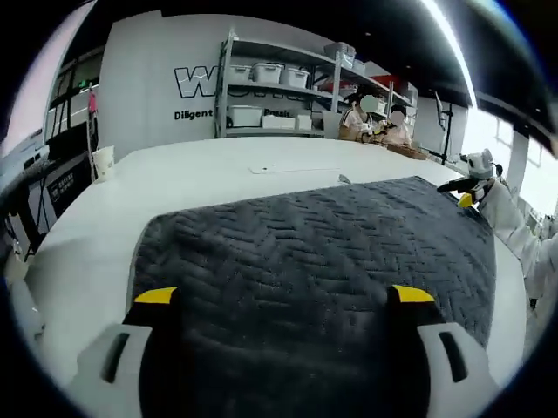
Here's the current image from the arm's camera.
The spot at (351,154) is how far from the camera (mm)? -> Somewhere near 691 mm.
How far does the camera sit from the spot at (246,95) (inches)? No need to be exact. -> About 88 in.
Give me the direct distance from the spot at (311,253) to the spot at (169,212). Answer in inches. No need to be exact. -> Roughly 7 in.
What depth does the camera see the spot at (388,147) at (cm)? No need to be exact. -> 124 cm.
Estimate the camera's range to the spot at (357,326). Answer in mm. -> Around 101 mm.
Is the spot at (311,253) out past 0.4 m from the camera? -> no
